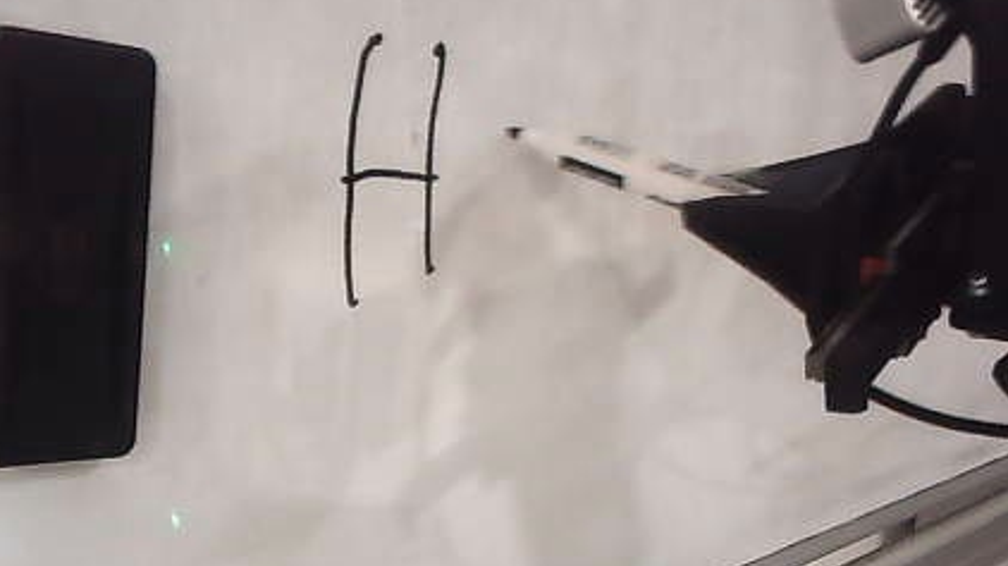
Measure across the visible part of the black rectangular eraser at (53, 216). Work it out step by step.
True span ≈ 12.5 cm
Edges: (50, 463), (56, 35)
Span in pixels = √((56 - 50)² + (463 - 35)²) = 428 px
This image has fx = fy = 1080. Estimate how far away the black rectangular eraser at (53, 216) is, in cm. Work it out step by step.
Distance = focal length · true span / span in pixels = 1080 · 12.5 / 428 = 31.5 cm
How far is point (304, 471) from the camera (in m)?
0.427
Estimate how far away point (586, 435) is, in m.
0.531
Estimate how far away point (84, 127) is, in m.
0.312
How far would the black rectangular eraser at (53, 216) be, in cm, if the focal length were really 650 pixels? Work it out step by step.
Distance = focal length · true span / span in pixels = 650 · 12.5 / 428 = 19.0 cm
